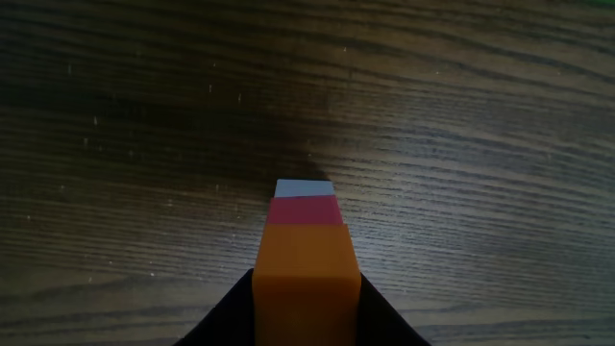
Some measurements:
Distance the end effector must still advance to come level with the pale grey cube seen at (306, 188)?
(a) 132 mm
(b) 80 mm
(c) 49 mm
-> c
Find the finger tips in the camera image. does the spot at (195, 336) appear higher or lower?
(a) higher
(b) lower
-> b
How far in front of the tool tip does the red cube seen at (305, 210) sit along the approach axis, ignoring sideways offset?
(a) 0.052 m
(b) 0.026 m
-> b
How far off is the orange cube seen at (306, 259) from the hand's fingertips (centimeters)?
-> 1.8 cm
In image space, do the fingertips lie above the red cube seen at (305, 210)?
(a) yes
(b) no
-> b
